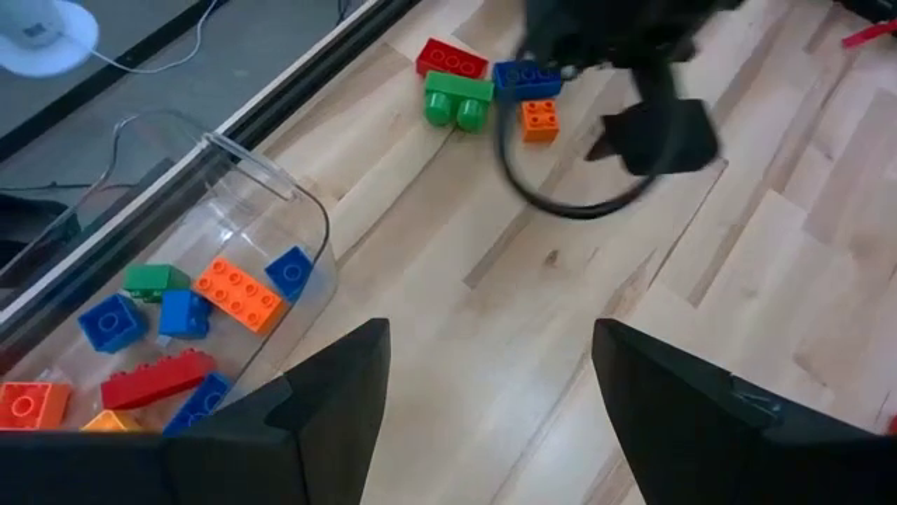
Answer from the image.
With only rightward moves allowed in the camera's view, which of the chunky green plastic brick near column 150, row 279 or the blue brick near column 537, row 83 should be moved to close the gap between them?
the chunky green plastic brick
After a 180-degree roll of the camera about its lens axis, is the small orange brick near column 537, row 111 pictured to the right or left of the small blue block near column 114, row 323?
left
To find the small orange brick near column 537, row 111 in the image after spotting the small blue block near column 114, row 323, should I look left or right?
right
